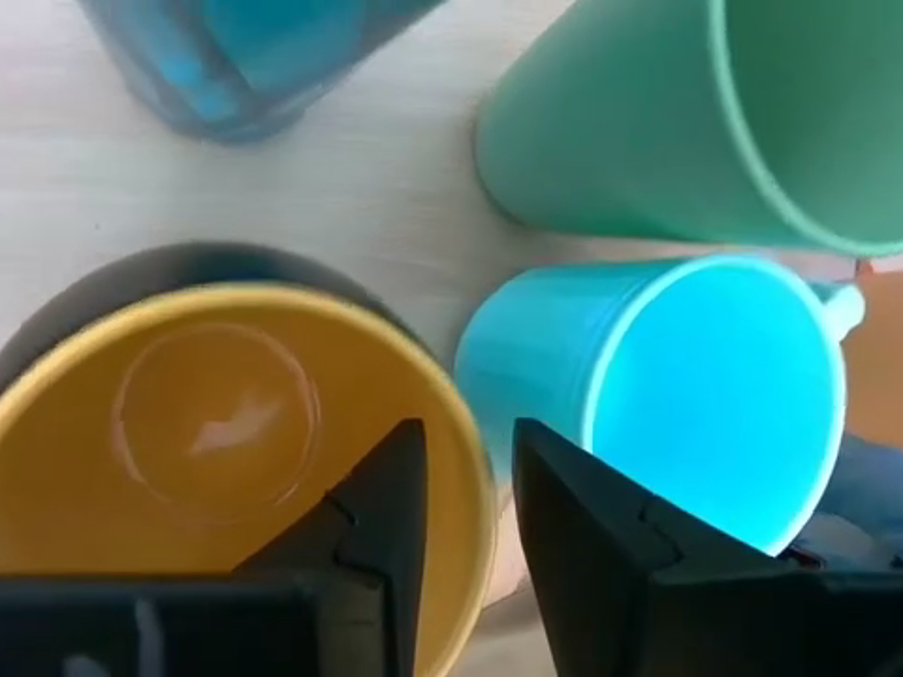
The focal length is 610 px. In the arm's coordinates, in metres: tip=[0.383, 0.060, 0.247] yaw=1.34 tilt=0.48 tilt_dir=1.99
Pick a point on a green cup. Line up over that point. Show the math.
Green cup: pixel (713, 113)
Where the gripper would land: (472, 449)
Error right in the image ≈ 0.038 m
Error up in the image ≈ 0.059 m
Image right, in the arm's axes = (cos(yaw), sin(yaw)) = (cos(1.34), sin(1.34)) = (0.229, 0.973)
Image up, in the arm's axes = (-sin(yaw), cos(yaw)) = (-0.973, 0.229)
Move = error right × image right + error up × image up = 0.038 × (0.229, 0.973) + 0.059 × (-0.973, 0.229) = (-0.049, 0.050) m
New position = tip + move = (0.383, 0.060) + (-0.049, 0.050) = (0.334, 0.110) m
Distance to move = √((-0.049)² + 0.050²) = 0.070 m
Lined up already (within 0.02 m)? 0.070 ≥ 0.02, so no
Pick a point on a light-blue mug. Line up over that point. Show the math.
Light-blue mug: pixel (713, 393)
Where the gripper would land: (472, 449)
Error right in the image ≈ 0.115 m
Error up in the image ≈ -0.003 m
Image right, in the arm's axes = (cos(yaw), sin(yaw)) = (cos(1.34), sin(1.34)) = (0.229, 0.973)
Image up, in the arm's axes = (-sin(yaw), cos(yaw)) = (-0.973, 0.229)
Move = error right × image right + error up × image up = 0.115 × (0.229, 0.973) + (-0.003) × (-0.973, 0.229) = (0.029, 0.111) m
New position = tip + move = (0.383, 0.060) + (0.029, 0.111) = (0.412, 0.171) m
Distance to move = √(0.029² + 0.111²) = 0.115 m
Lined up already (within 0.02 m)? 0.115 ≥ 0.02, so no
